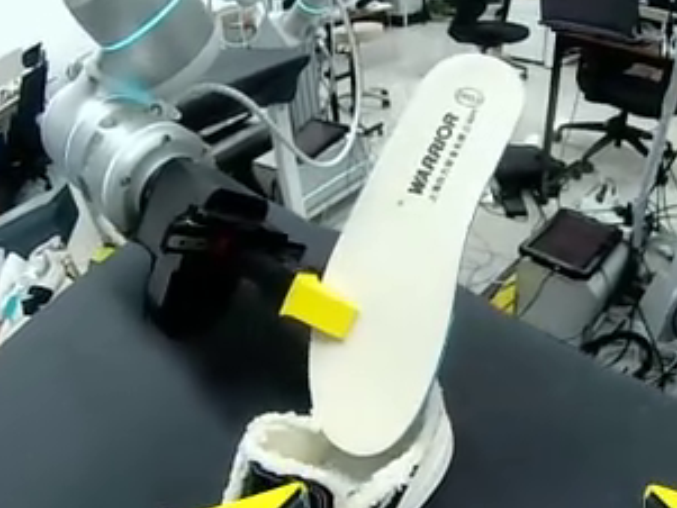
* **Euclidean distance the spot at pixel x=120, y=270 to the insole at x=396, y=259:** 45.3 cm
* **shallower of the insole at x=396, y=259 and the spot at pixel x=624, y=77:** the insole at x=396, y=259
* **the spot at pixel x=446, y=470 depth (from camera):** 29.4 cm
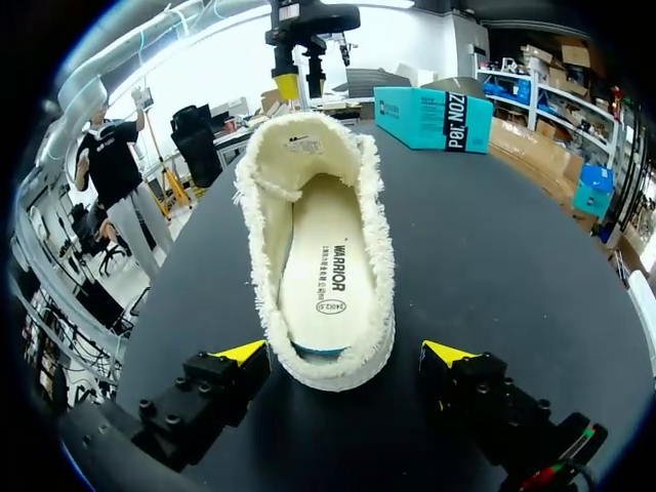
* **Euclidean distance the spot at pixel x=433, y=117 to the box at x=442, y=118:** 2.3 cm
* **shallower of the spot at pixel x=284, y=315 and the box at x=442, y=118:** the spot at pixel x=284, y=315
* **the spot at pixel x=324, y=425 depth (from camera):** 10.2 cm
